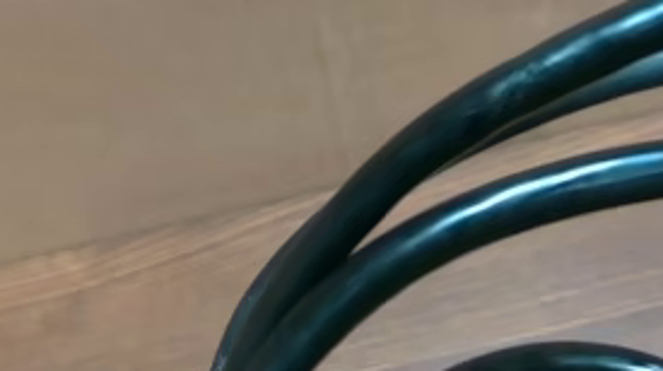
Prompt: Depth of the point at (22, 179) from the viewer? Measure in centimeters.
Response: Roughly 57.5 centimetres.

Prompt: Roughly how far is the point at (213, 237) from the point at (490, 90) in the actual scene? Measure in centimeters.
Response: Roughly 54.6 centimetres.

Prompt: Is the point at (490, 90) or is the point at (227, 63) the farther one from the camera?
Response: The point at (227, 63).

Prompt: Which is closer to where the photo was taken from, the point at (213, 237) or the point at (555, 210)?
Response: The point at (555, 210).

Prompt: In terms of distance from the camera, does the point at (20, 44) exceed the point at (374, 138)? Return a boolean.
Response: False

